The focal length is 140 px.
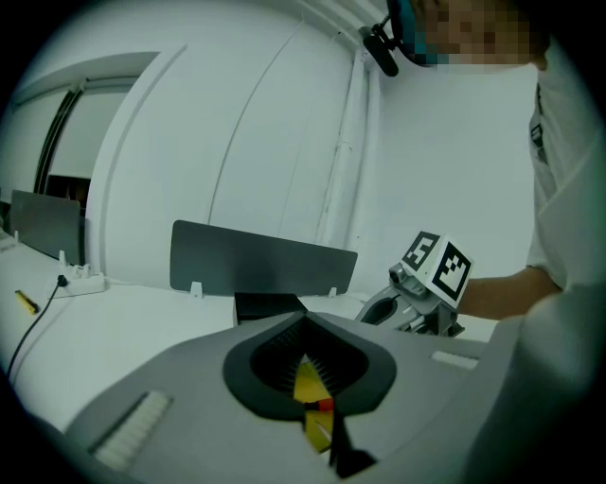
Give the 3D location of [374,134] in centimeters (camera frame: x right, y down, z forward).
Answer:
(47.3, -71.0, 76.6)

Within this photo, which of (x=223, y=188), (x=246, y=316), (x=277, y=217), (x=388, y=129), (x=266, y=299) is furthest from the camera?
(x=388, y=129)

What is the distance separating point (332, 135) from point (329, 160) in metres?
0.163

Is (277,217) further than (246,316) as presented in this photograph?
Yes

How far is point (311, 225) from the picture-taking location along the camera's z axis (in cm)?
73.0

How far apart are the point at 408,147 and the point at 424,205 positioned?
18.48 inches

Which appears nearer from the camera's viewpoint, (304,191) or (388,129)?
(304,191)

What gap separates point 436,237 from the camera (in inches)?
5.32

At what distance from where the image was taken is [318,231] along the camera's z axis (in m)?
0.727

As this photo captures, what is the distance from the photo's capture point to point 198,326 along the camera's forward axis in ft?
0.948

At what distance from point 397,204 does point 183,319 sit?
46.01 inches

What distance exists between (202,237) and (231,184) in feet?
0.827

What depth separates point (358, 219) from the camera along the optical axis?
77.7cm

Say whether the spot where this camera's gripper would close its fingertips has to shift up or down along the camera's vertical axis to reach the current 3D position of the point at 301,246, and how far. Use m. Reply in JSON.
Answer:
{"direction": "up", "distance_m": 0.031}

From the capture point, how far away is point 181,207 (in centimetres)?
43.4

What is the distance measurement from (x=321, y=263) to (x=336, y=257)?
0.292ft

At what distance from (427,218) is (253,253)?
928mm

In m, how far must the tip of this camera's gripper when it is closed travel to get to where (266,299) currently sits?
0.337

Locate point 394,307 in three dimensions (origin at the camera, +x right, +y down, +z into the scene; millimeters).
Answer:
(125, 93, 167)

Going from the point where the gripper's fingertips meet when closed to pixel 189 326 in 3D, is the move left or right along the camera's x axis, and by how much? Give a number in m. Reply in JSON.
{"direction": "left", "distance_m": 0.299}

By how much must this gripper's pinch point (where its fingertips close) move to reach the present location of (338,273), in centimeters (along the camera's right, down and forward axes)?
(16.8, 11.3, 58.9)

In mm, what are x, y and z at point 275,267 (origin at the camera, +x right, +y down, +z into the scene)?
(-108, 104, 532)

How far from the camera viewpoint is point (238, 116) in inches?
18.36

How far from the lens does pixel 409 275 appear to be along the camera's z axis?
0.170 metres

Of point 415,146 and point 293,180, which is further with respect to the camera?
point 415,146

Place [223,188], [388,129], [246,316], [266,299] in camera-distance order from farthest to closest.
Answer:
[388,129] > [223,188] > [266,299] > [246,316]

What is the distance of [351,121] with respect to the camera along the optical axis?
2.177 ft
